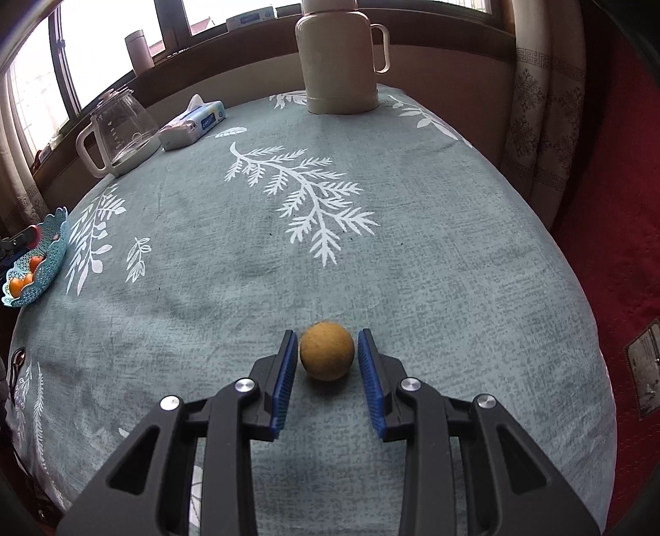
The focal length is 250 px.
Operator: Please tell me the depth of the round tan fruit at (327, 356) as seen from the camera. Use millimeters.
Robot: 102 mm
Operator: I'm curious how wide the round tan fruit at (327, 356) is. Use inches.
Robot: 1.0 in
